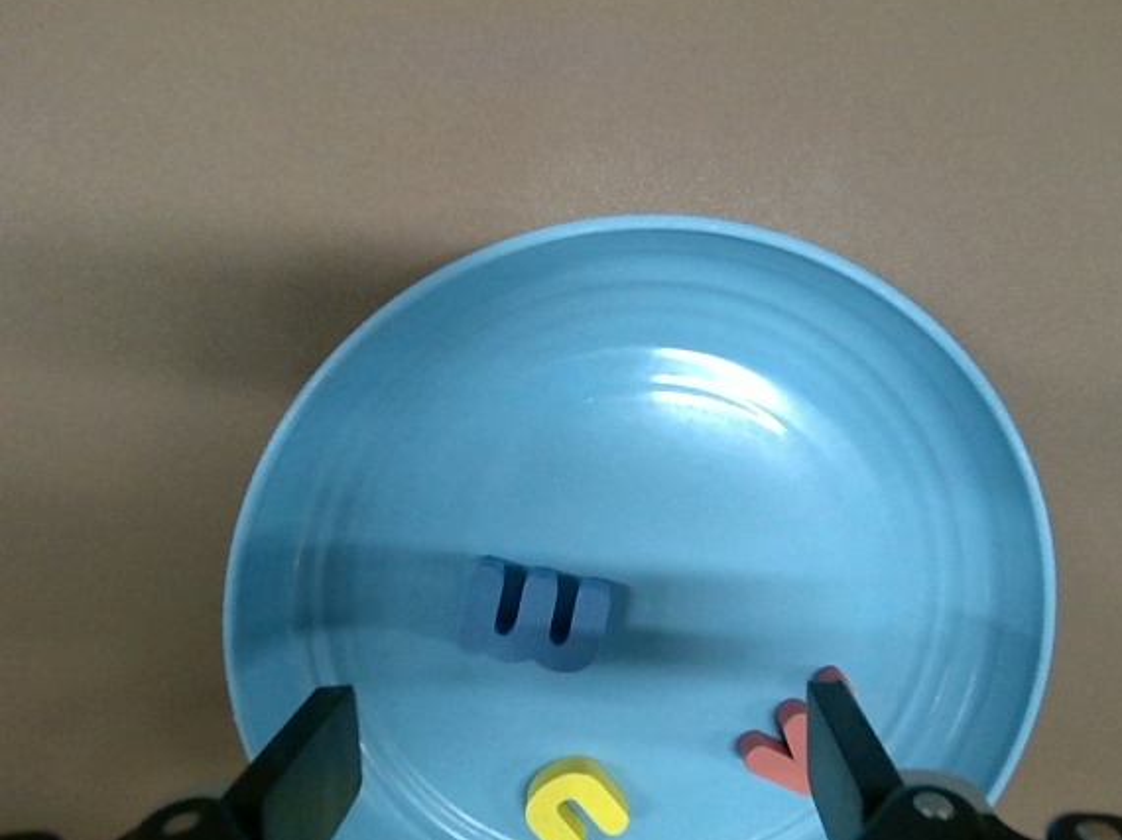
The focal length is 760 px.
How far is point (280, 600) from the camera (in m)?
0.18
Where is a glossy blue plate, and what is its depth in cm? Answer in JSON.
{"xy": [697, 414], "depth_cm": 19.6}
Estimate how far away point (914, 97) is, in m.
0.19
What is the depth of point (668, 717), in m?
0.21
